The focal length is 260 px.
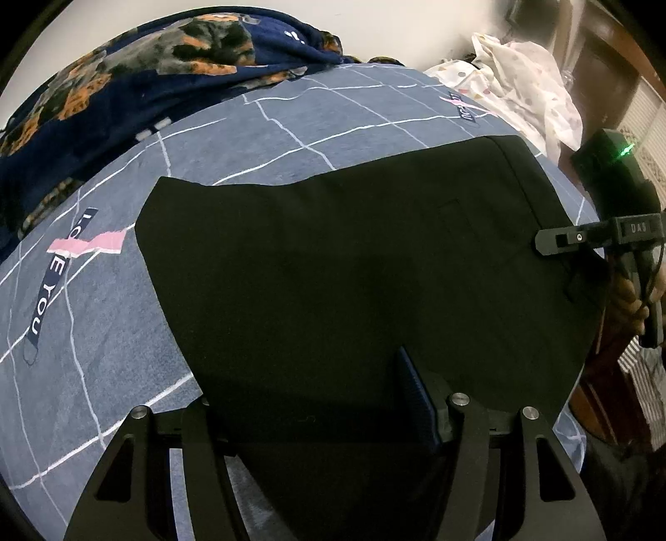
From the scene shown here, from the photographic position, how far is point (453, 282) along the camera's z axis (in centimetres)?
13.3

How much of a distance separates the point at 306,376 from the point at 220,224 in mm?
91

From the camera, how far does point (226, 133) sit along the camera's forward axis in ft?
0.704

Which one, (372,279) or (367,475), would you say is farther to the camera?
(372,279)

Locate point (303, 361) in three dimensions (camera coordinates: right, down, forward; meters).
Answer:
(-0.013, 0.035, 0.108)

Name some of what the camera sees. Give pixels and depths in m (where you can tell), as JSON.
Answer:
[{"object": "navy blanket", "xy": [137, 75]}, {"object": "white spotted cloth", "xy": [525, 83]}, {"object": "blue-grey bedsheet", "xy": [233, 137], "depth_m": 0.212}]

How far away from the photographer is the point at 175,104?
0.208 meters

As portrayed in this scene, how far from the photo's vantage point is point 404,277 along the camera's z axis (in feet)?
0.428

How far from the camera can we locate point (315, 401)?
102 mm

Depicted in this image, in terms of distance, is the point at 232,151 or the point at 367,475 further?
the point at 232,151

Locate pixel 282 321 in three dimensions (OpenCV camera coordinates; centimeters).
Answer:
(-2.4, 1.8, 11.4)

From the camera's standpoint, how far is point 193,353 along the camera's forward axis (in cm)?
10.3

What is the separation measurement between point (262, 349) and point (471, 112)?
0.497 meters

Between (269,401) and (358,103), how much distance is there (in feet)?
1.126

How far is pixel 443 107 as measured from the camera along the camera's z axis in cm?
32.6

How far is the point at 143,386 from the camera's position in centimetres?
10.5

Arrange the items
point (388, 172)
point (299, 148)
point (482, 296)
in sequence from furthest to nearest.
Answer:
1. point (299, 148)
2. point (388, 172)
3. point (482, 296)

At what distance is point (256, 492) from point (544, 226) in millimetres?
258
